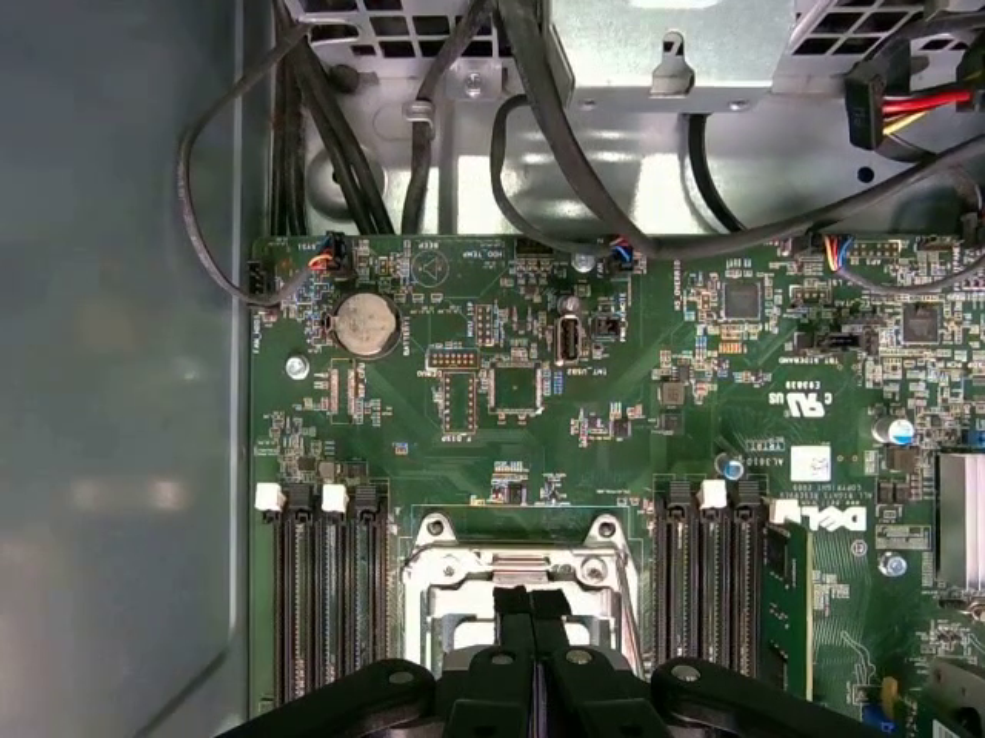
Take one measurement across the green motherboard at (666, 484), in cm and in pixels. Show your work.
Real size ≈ 22.4 cm
Edges: (253, 480), (937, 488)
Size in the image = √((937 - 253)² + (488 - 480)²) = 684 px
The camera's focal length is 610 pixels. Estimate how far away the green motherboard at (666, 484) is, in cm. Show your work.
Distance = focal length × real size / size in the image = 610 × 22.4 / 684 = 20.0 cm
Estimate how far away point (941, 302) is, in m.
0.197
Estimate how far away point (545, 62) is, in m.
0.128
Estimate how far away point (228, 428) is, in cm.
19.5
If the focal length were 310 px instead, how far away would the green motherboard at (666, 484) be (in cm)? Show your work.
Distance = focal length × real size / size in the image = 310 × 22.4 / 684 = 10.2 cm
